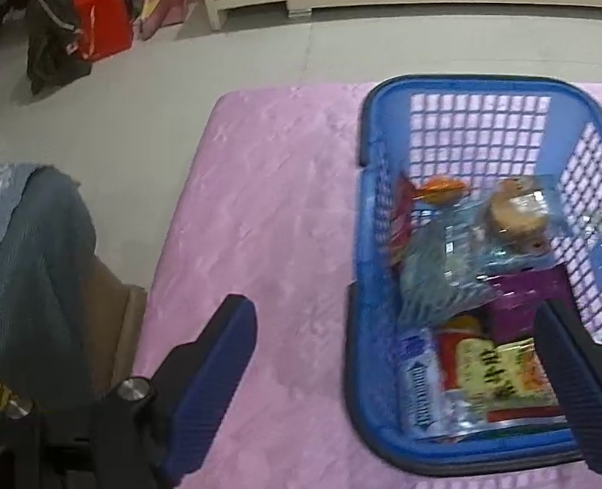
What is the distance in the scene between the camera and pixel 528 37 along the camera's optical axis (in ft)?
4.144

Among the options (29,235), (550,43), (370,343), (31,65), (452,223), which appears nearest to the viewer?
(370,343)

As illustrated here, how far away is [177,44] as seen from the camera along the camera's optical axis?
1584 mm

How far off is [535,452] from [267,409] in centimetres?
20.4

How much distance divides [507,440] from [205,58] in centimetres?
157.5

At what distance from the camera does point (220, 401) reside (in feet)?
0.321

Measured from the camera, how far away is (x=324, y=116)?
1.613 feet

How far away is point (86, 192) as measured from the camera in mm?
1181

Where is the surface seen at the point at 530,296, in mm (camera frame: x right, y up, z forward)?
(163, -42, 286)

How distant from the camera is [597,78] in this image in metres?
1.104

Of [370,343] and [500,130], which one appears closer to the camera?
[370,343]

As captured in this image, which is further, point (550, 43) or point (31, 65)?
point (31, 65)

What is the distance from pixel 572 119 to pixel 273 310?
28.5cm

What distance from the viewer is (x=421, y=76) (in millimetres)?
303

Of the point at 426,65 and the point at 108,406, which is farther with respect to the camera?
the point at 426,65

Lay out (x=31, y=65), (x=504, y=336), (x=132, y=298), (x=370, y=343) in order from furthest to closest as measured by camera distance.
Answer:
1. (x=31, y=65)
2. (x=132, y=298)
3. (x=504, y=336)
4. (x=370, y=343)

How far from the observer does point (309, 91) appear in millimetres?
524

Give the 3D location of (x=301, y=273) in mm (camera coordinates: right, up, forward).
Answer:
(0, -25, 377)

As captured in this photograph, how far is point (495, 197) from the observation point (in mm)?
316

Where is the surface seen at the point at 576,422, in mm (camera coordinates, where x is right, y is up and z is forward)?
(57, -42, 77)

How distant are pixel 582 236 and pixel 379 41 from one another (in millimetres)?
1270

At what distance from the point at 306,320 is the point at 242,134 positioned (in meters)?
0.246

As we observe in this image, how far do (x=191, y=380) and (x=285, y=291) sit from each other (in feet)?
0.926
